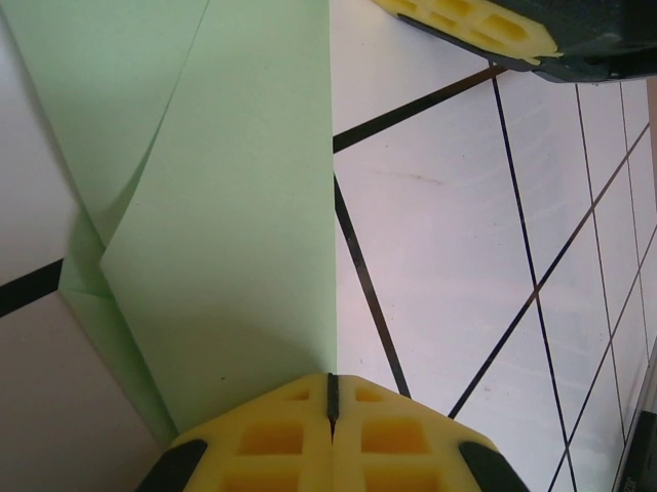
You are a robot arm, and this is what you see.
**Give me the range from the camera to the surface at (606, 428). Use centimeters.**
27.5

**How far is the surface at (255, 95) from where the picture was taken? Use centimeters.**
8.3

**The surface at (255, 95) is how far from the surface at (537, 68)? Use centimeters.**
7.1

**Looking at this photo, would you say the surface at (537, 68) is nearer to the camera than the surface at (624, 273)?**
Yes

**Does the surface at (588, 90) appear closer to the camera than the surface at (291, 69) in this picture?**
No

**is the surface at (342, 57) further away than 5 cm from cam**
Yes

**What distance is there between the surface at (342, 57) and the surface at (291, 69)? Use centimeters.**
2.0

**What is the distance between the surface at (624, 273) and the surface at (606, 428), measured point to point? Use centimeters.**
11.4

